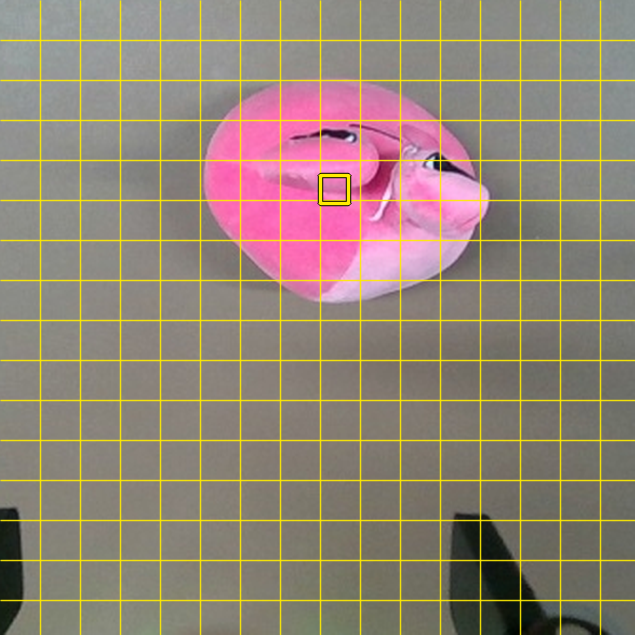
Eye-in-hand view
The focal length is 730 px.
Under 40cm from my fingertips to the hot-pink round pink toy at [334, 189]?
Yep.

